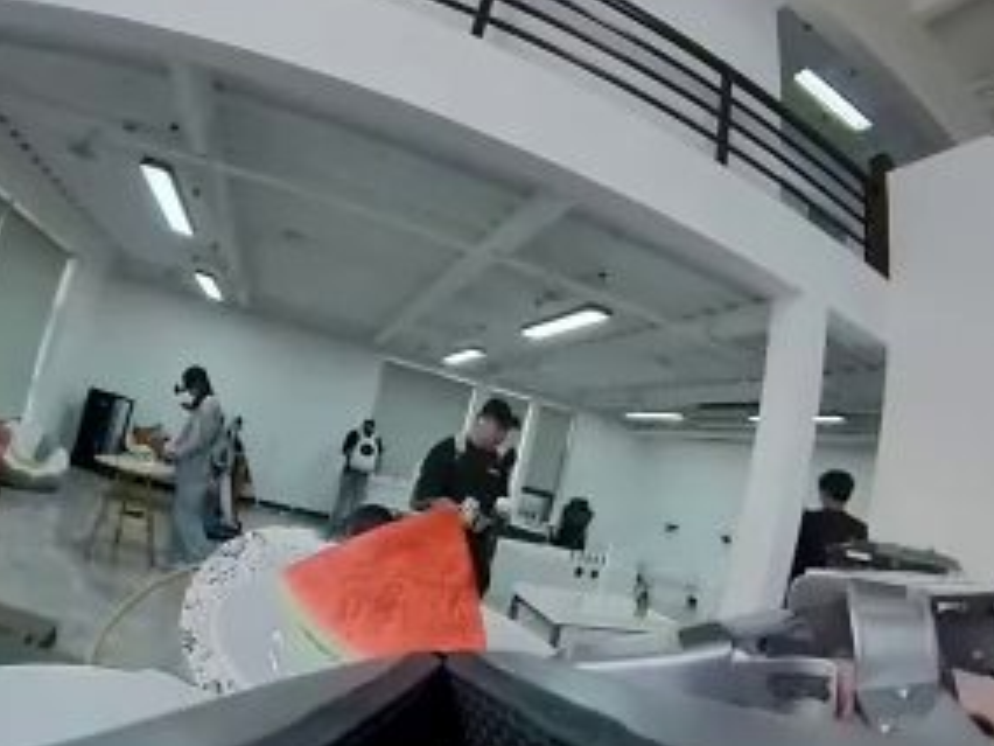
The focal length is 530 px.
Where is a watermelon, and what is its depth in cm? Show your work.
Pixel: (386, 593)
Edge pixels: (289, 613), (475, 575)
Apparent size = √((475 - 289)² + (613 - 575)²) = 190 px
Real size ≈ 6.5 cm
Distance = focal length · real size / apparent size = 530 · 6.5 / 190 = 18.1 cm
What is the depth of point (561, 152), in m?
2.036
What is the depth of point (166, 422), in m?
4.942
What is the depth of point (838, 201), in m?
2.909
